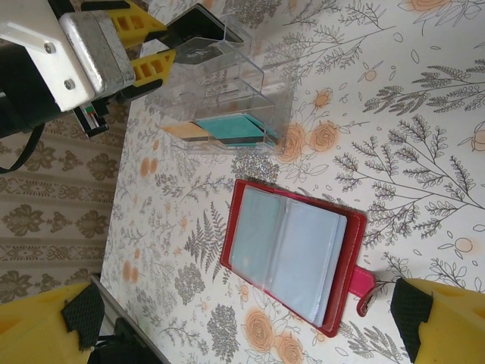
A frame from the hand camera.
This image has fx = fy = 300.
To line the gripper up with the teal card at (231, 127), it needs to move 0.014 m to the left.
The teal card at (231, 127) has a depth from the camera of 0.320 m.
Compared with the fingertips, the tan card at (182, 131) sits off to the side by 0.084 m to the left.
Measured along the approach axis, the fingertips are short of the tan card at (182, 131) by 0.328 m.
